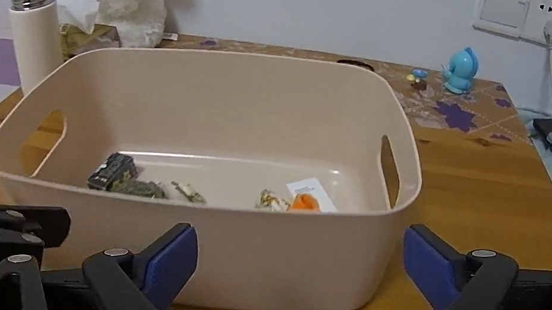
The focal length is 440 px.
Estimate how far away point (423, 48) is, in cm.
71.4
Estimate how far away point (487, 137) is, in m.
0.556
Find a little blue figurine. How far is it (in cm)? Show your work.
Location: (462, 68)
Edge pixels: (451, 92), (469, 47)
Span in pixels = √((469 − 451)² + (92 − 47)²) = 48 px
True span ≈ 7.4 cm
Depth = focal length × true span ÷ span in pixels = 440 × 7.4 ÷ 48 = 67.8 cm
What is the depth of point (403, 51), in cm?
72.1
